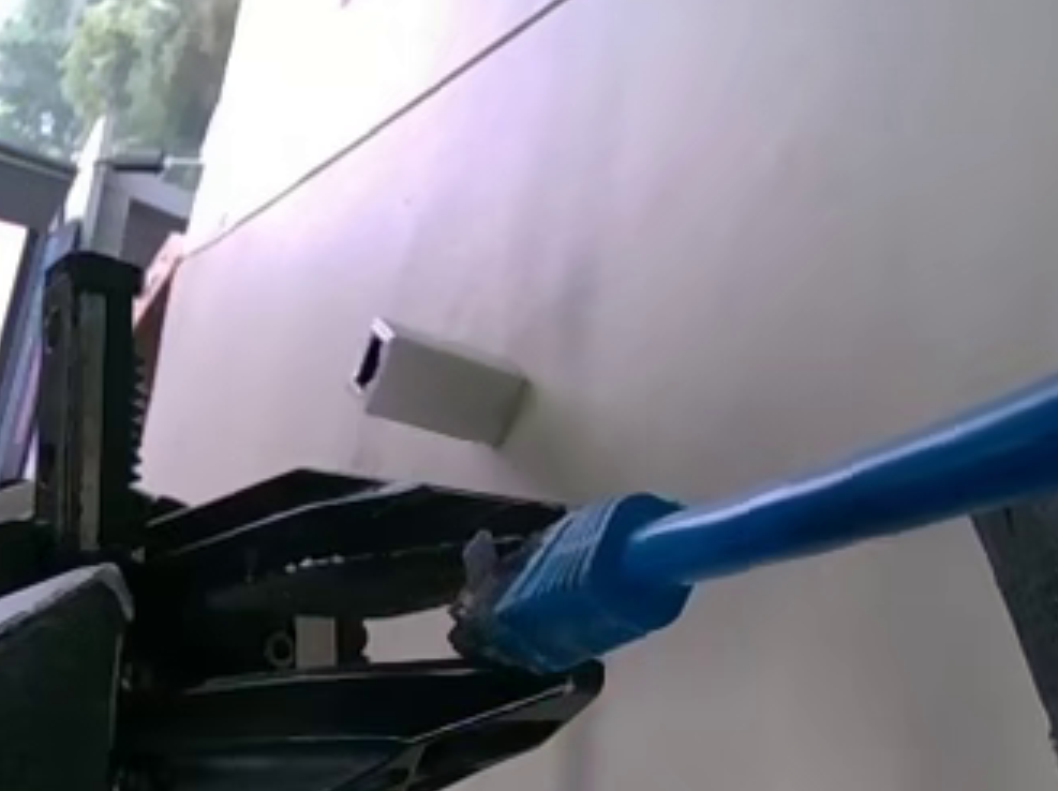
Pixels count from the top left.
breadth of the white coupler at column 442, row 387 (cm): 2.1
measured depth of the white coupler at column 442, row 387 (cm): 29.9
